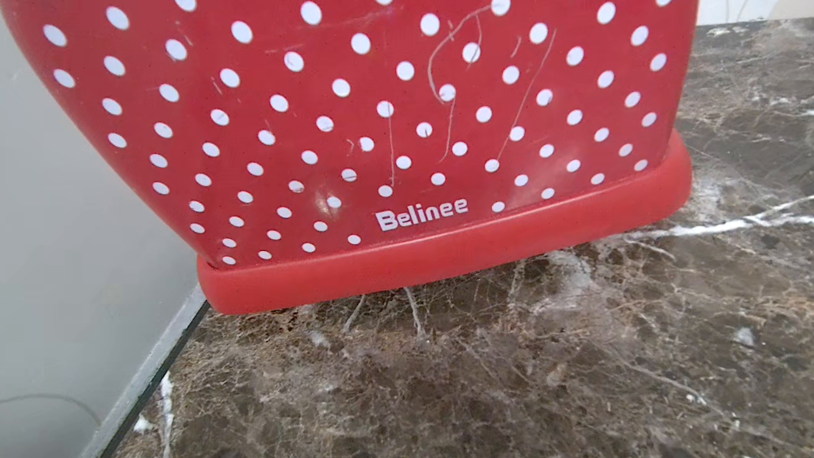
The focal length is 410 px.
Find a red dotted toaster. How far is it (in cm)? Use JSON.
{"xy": [350, 63], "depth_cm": 14.0}
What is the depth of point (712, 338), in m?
0.182
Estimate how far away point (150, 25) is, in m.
0.129
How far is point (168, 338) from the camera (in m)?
0.304
